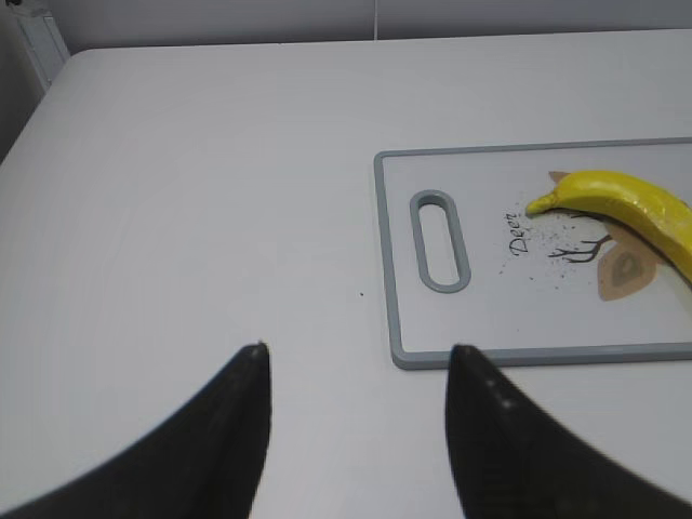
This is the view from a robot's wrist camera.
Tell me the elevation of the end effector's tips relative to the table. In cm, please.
22.9 cm
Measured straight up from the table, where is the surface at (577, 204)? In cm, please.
1.8 cm
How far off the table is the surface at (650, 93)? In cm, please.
0.0 cm
